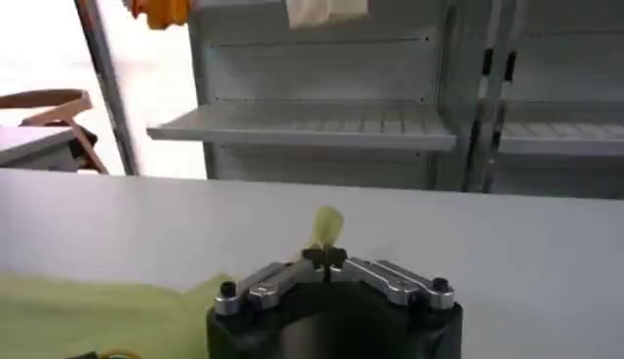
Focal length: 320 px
- From the camera, how far is point 542,180?
(A) 113 cm (B) 70 cm (C) 184 cm (D) 300 cm
- A
- What's the straight distance from point 542,30 over to point 164,239?
(A) 119 cm (B) 187 cm
- A
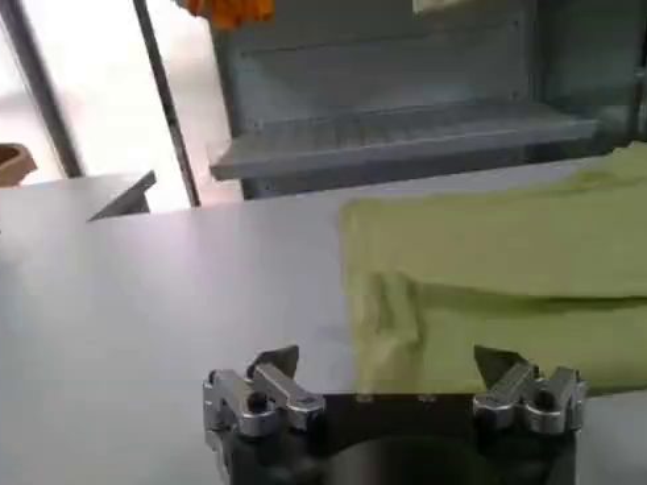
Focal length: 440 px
- From the camera, how far is point 257,425?
(A) 24 cm (B) 13 cm
- B
- What's the straight distance from point 168,285 over to point 257,425?
(A) 28 cm (B) 54 cm
- A
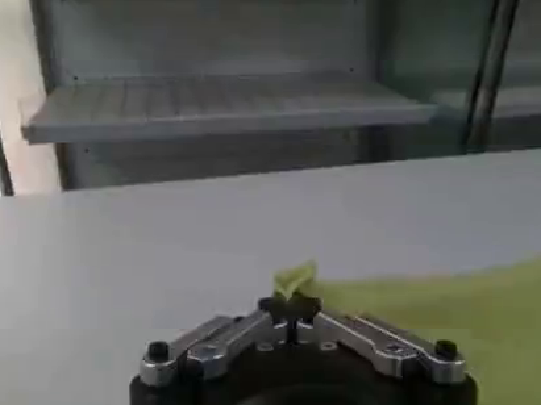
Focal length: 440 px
- From the camera, how far is point 94,49?
(A) 61 cm (B) 111 cm
- B
- What's the straight distance from point 213,37 over to point 94,49?
(A) 32 cm (B) 106 cm (C) 58 cm
- A
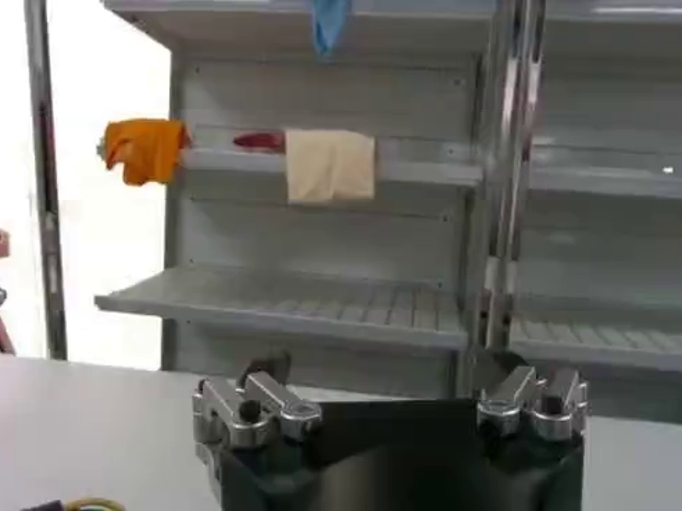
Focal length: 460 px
- From the camera, how far is point 246,232?
(A) 653 cm (B) 145 cm (C) 395 cm (D) 239 cm
- B
- What's the straight distance from point 645,252 over to point 678,421?
(A) 51 cm (B) 80 cm (C) 21 cm (D) 33 cm
- A
